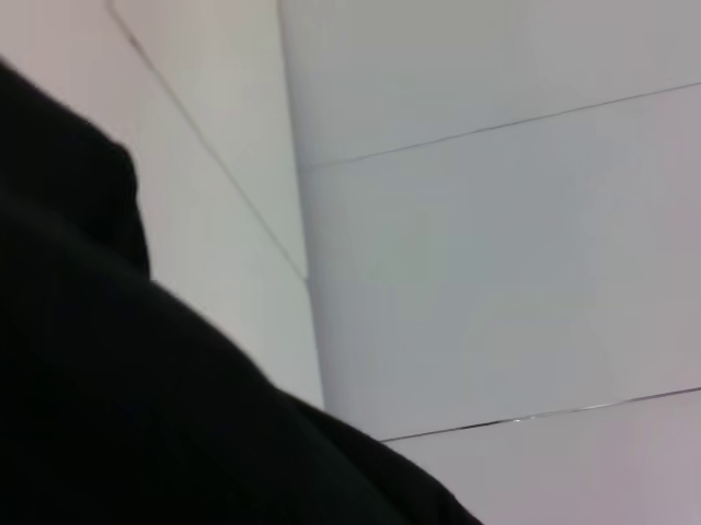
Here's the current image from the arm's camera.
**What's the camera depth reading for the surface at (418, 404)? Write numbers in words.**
Seventy-seven centimetres.

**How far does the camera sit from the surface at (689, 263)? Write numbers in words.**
Seventy-seven centimetres.

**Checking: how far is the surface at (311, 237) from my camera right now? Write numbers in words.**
Eighty-five centimetres.

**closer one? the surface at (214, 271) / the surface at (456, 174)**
The surface at (214, 271).

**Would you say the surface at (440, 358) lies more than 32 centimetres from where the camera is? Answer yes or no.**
Yes.

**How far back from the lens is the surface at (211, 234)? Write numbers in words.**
Forty-seven centimetres.

